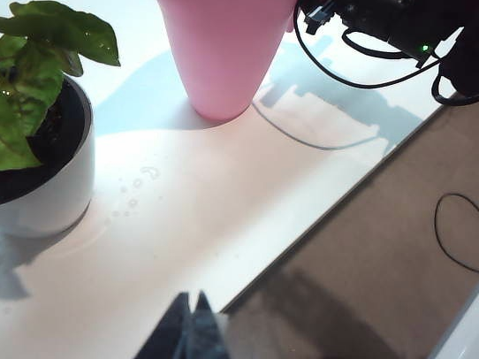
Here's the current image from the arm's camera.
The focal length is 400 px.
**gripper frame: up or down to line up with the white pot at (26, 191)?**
down

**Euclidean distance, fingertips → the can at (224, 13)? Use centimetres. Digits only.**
27.4

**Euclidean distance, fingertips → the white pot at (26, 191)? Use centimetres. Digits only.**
22.8

